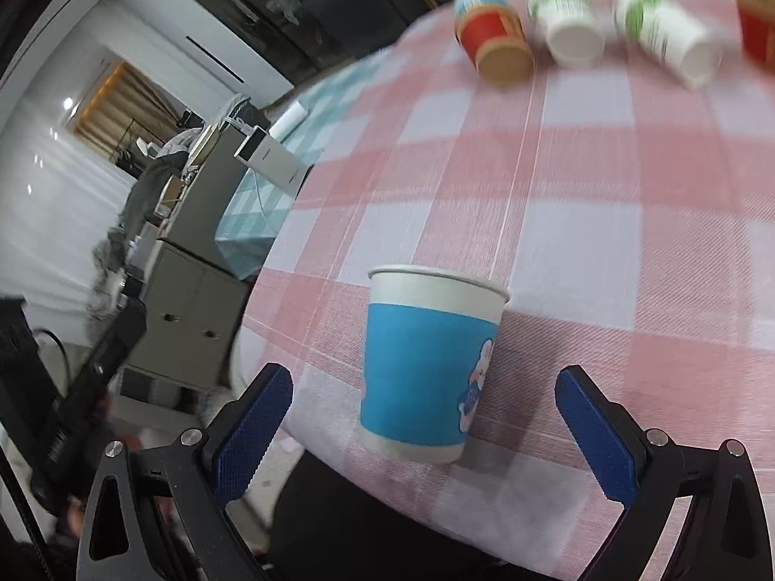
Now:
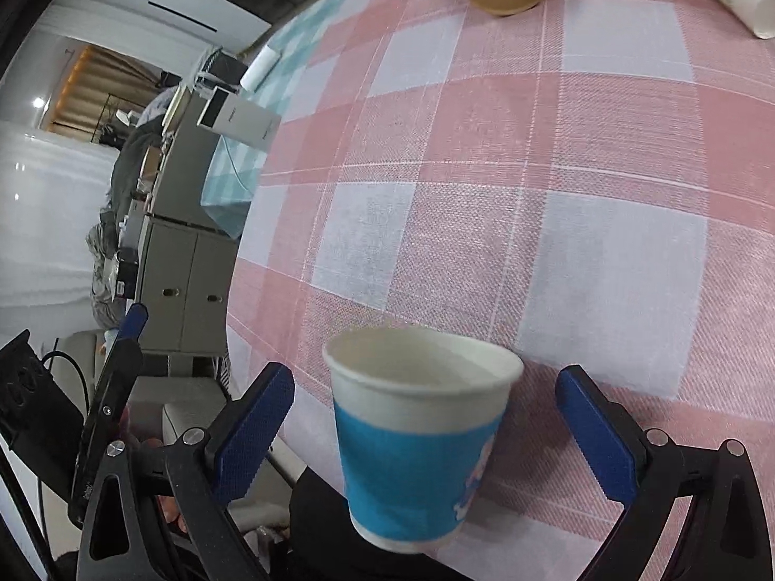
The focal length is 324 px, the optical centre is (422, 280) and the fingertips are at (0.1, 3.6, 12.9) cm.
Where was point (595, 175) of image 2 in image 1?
[560, 188]
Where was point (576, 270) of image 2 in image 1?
[548, 252]
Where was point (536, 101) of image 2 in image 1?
[522, 144]
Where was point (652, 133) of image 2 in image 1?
[602, 160]
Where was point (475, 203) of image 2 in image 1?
[476, 212]
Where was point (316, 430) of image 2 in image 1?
[326, 408]
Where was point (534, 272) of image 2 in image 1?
[517, 254]
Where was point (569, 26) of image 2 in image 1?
[549, 93]
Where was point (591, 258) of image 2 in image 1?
[558, 241]
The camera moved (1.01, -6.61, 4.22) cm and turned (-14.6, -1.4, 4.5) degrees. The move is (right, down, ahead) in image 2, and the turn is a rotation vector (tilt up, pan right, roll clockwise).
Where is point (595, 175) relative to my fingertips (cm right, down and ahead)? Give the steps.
Same point in image 1: (560, 188)
Lens distortion: large, but it mostly cancels out here
Corrected for the turn = (560, 188) rotated by (14.6, 1.4, -4.5) degrees = (575, 75)
Disparity in y = 75 - 175 = -100 px
Pixels from centre = 75 - 280 = -205 px
Depth = (focal length · move down - pixels from centre · move ahead) / disparity = (324 · (-6.61) - (-205) · 4.22) / (-100) = (-2141.64 - (-865.1)) / (-100) = -1276.54 / (-100) = 12.8 cm
Right of the camera ≈ 8.0 cm
Down from the camera ≈ -4.8 cm
From the fingertips = (right, down, depth) - fingertips = (8.0, -4.8, 12.8) - (0.1, 3.6, 12.9) = (7.9, -8.4, -0.1) cm
Would closing now pinch that exact spot? no
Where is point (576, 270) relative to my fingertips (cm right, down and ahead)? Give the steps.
Same point in image 1: (548, 252)
Lens distortion: small
Corrected for the turn = (548, 252) rotated by (14.6, 1.4, -4.5) degrees = (559, 153)
Disparity in y = 153 - 270 = -117 px
Pixels from centre = 153 - 280 = -127 px
Depth = (focal length · move down - pixels from centre · move ahead) / disparity = (324 · (-6.61) - (-127) · 4.22) / (-117) = (-2141.64 - (-535.94)) / (-117) = -1605.7 / (-117) = 13.7 cm
Right of the camera ≈ 7.1 cm
Down from the camera ≈ -0.5 cm
From the fingertips = (right, down, depth) - fingertips = (7.1, -0.5, 13.7) - (0.1, 3.6, 12.9) = (7.0, -4.1, 0.8) cm
Would closing now pinch that exact spot? no
